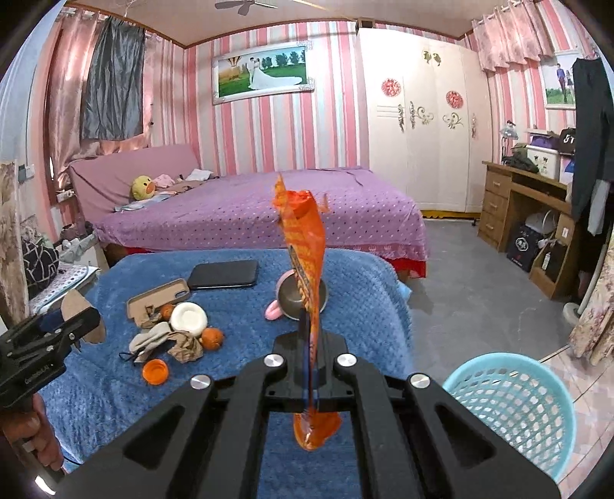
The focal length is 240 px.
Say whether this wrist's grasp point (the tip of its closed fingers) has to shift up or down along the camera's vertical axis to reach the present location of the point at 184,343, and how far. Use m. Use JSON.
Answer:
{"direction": "down", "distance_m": 0.088}

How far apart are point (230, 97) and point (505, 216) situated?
3292mm

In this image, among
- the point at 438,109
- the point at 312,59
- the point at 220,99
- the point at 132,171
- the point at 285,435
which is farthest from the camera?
the point at 220,99

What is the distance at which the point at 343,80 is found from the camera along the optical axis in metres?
2.316

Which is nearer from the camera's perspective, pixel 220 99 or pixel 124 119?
pixel 124 119

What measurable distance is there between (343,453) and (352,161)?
296.2 centimetres

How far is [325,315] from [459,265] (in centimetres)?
150.3

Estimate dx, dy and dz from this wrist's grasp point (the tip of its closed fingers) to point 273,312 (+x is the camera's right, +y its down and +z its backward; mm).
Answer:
(-54, 56, -229)

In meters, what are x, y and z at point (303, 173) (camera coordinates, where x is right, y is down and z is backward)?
(-0.039, -0.791, -2.277)

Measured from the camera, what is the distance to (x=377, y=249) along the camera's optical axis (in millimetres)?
1086

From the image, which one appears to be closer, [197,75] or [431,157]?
[431,157]

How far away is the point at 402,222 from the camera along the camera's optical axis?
3.350ft

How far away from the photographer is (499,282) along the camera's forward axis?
117.6 centimetres

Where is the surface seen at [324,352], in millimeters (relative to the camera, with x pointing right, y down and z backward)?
(7, 40, -88)

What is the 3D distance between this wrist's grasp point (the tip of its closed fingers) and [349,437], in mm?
165

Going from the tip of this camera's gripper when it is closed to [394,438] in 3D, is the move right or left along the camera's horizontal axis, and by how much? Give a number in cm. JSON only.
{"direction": "right", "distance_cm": 2.0}

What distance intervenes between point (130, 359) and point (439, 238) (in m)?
2.169

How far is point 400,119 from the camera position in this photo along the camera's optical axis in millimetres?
1969

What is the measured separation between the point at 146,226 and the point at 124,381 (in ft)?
3.935

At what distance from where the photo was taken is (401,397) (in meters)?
0.064

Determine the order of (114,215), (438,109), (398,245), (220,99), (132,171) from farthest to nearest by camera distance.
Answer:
1. (220,99)
2. (438,109)
3. (132,171)
4. (114,215)
5. (398,245)

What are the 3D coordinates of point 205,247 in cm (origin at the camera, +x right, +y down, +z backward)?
(-52.9, -2.7, -115.4)

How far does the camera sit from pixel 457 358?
29.82 inches

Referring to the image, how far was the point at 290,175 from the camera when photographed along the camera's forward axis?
2116mm

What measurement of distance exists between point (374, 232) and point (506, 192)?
1408mm

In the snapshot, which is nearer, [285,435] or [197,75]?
[285,435]

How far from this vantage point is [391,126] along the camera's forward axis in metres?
2.016
